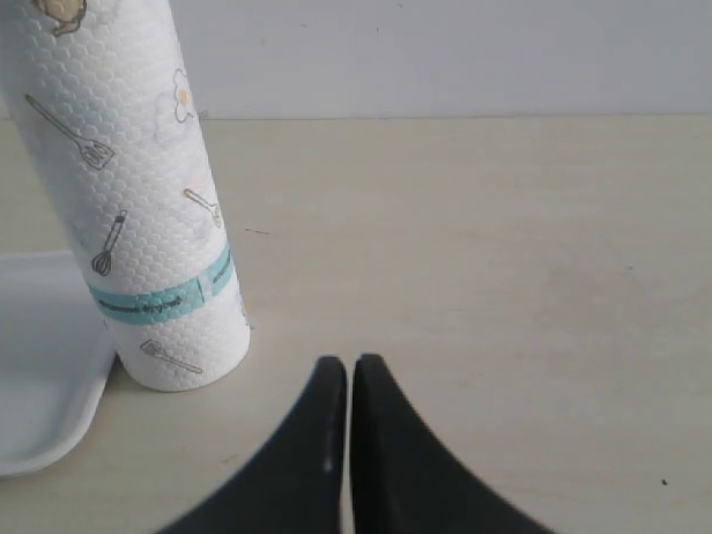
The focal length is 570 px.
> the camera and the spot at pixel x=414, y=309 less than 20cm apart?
No.
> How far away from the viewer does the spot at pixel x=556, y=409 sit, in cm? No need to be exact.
33cm.
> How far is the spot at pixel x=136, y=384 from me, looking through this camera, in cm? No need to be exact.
35cm.
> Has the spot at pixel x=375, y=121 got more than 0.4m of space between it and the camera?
Yes.
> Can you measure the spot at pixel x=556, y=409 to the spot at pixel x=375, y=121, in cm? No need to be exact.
43cm.
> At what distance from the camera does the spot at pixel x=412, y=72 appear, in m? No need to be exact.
0.62m.
